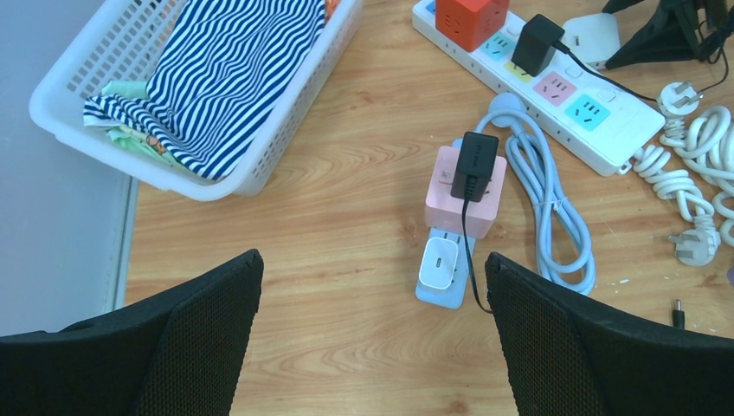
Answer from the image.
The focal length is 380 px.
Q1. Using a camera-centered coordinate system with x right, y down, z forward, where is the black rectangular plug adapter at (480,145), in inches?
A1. (3.1, -1.9, 10.7)

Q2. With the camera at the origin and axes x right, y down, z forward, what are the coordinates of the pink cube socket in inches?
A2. (2.3, -0.2, 12.3)

